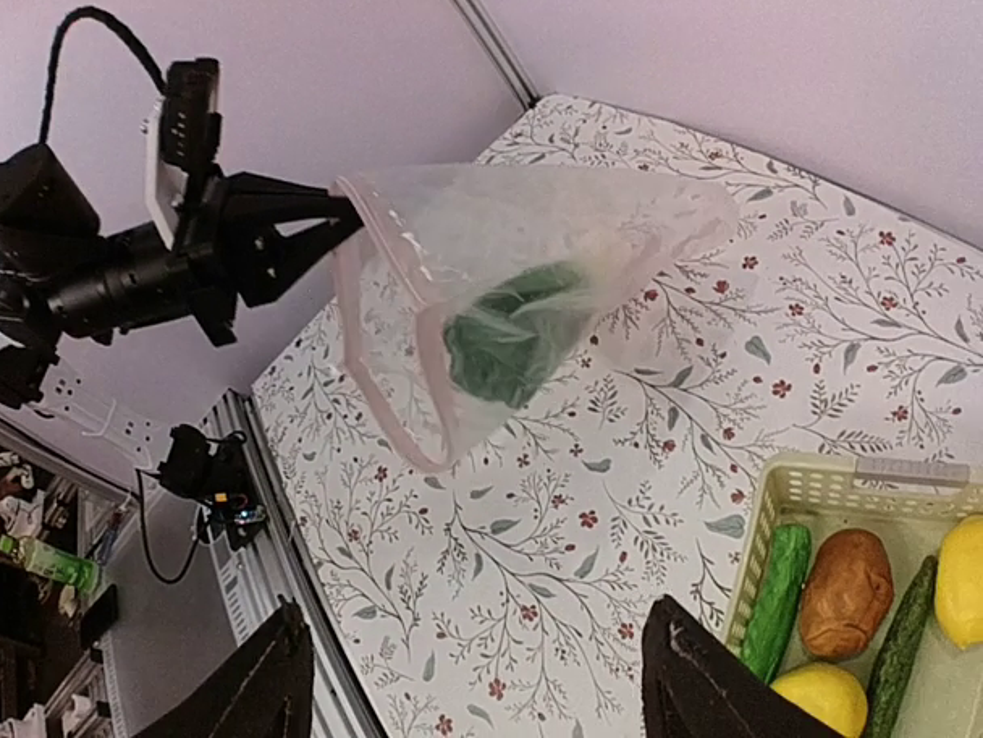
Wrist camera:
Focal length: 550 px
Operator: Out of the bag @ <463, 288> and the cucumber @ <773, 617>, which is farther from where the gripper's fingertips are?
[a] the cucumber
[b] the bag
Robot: a
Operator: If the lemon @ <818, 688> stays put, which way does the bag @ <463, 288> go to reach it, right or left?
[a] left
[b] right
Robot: b
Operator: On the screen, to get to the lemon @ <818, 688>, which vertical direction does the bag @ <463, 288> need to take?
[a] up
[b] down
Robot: b
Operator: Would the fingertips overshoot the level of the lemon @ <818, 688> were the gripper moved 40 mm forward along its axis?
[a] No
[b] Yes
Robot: a
